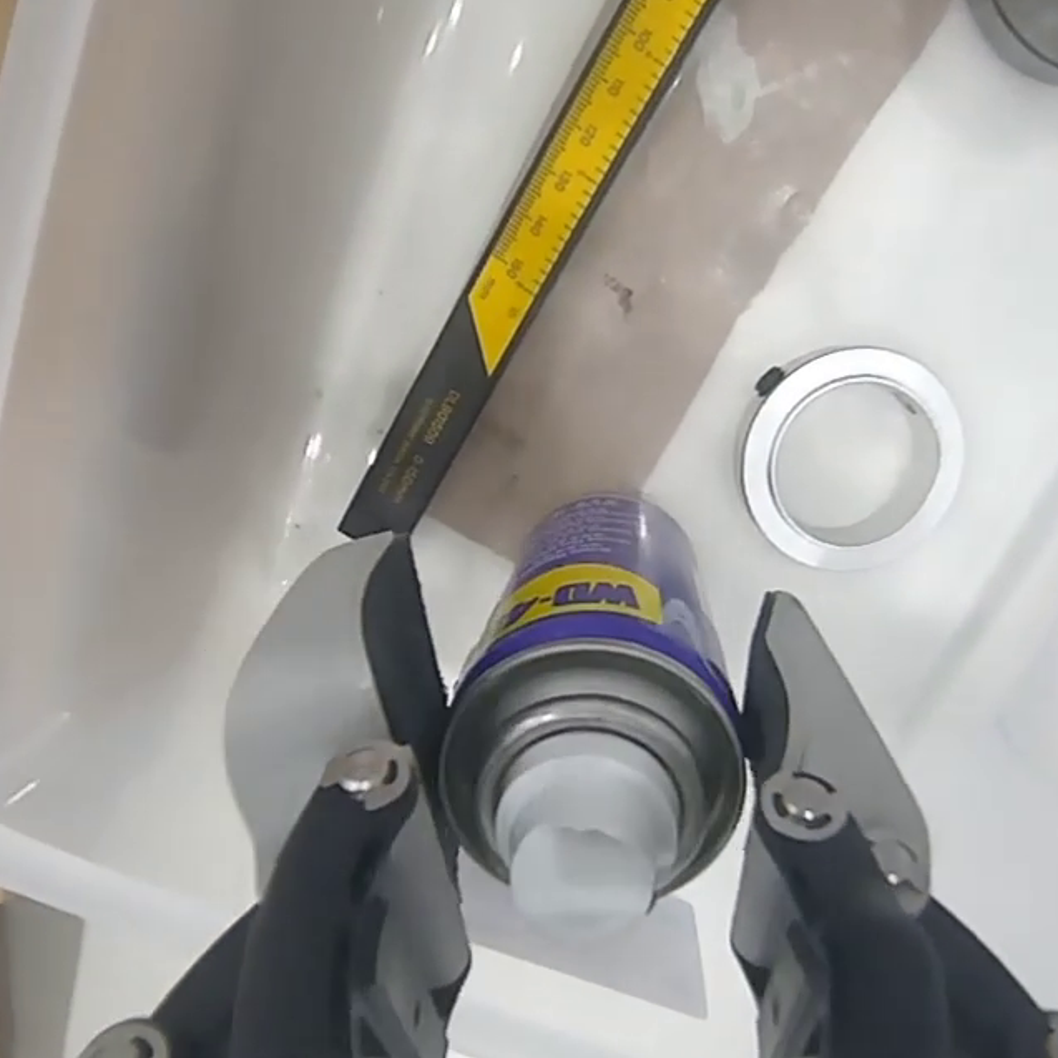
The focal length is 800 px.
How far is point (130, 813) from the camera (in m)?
0.129
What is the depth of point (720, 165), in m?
0.167
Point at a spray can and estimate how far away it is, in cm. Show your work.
Location: (593, 763)
Opposite edges: (444, 757), (725, 679)
Size in the image = sqrt((725 - 444)^2 + (757 - 679)^2) = 292 px
Real size ≈ 4.1 cm
Distance from the camera = focal length * real size / size in the image = 800 * 4.1 / 292 = 11.2 cm
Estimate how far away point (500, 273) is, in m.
0.169
